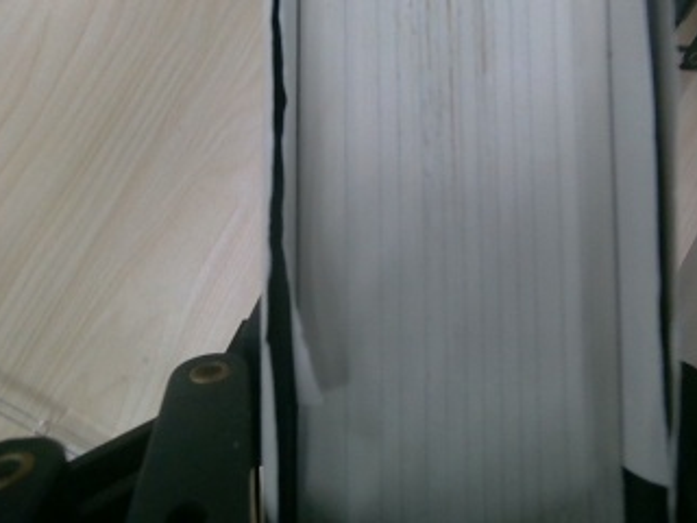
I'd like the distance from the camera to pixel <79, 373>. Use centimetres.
25.9 centimetres

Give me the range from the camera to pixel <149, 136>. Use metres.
0.263 metres

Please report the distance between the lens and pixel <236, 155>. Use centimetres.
26.2 centimetres

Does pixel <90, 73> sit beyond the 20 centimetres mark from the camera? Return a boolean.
true

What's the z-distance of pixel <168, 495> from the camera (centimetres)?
5.1 centimetres

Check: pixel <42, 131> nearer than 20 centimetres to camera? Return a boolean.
false

